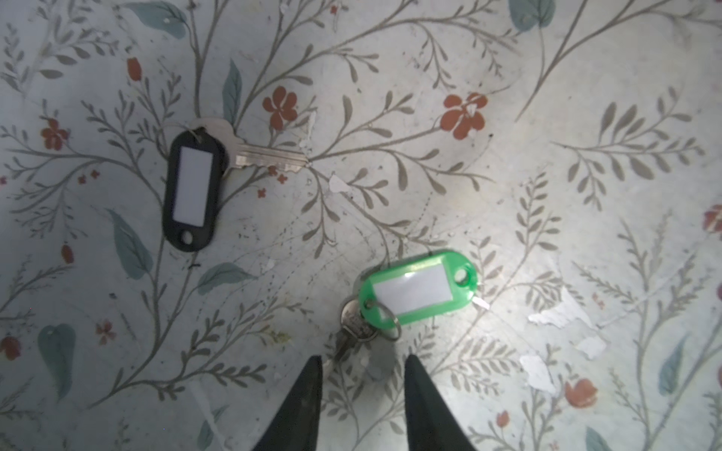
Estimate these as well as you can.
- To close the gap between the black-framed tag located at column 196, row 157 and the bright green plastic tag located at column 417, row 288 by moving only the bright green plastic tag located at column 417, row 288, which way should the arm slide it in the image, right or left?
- left
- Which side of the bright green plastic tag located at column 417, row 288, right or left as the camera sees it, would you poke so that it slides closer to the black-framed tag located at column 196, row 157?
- right
